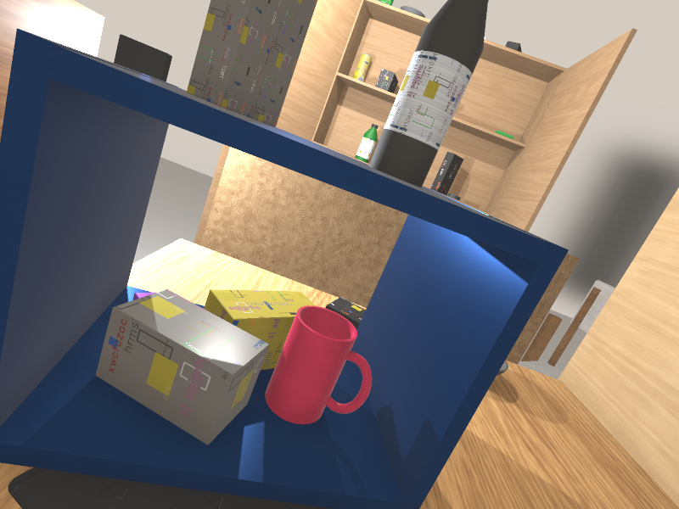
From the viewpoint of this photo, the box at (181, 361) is 33 cm away.
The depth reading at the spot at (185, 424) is 33 cm.
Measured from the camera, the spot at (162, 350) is 33 cm away.
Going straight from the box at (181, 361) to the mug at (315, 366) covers 13 cm.
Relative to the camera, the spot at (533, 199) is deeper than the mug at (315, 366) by 86 cm.
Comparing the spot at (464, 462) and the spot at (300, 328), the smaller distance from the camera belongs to the spot at (300, 328).
